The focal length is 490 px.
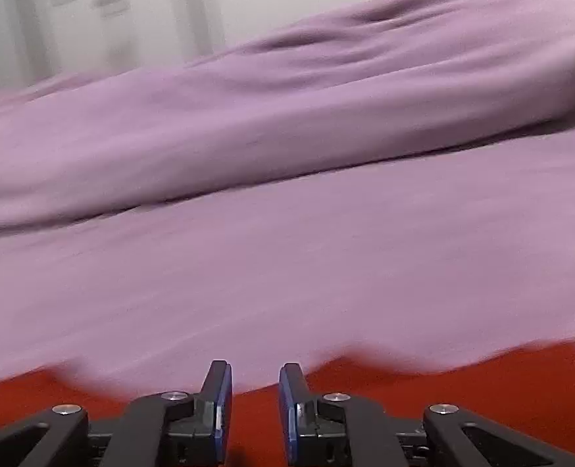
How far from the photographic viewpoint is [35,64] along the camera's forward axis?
6.435ft

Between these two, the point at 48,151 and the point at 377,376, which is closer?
the point at 377,376

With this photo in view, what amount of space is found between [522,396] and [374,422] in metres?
0.13

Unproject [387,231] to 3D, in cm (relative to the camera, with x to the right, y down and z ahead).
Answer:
(7.8, -0.2, 38.0)

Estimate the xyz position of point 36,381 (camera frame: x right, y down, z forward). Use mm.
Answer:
(-146, 86, 251)

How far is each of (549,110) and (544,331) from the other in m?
0.40

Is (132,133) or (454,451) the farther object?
(132,133)

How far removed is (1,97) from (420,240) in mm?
945

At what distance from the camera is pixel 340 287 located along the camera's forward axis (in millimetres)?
323

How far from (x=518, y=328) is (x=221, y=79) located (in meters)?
0.57

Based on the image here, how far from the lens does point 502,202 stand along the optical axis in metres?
0.39

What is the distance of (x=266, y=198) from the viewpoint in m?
0.48

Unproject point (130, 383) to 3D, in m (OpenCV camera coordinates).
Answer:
(-0.090, 0.087, 0.265)

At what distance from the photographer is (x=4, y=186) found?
56.9 cm

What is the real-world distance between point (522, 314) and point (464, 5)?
502 mm

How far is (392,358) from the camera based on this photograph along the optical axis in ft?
0.82

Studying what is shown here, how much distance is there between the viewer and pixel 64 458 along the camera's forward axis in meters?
0.07

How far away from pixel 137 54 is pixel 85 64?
26.0 centimetres

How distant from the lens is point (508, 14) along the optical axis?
54.1 centimetres

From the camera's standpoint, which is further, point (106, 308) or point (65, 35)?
point (65, 35)

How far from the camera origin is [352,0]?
1.73 m

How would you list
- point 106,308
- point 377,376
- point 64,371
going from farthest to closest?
point 106,308, point 64,371, point 377,376

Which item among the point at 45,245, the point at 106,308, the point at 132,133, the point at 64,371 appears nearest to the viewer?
the point at 64,371
